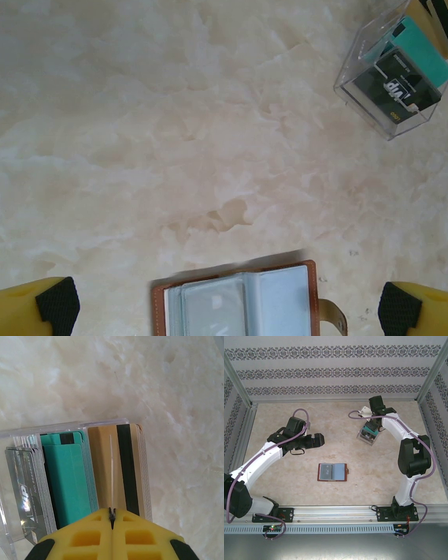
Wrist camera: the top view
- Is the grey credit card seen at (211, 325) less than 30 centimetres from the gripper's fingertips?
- Yep
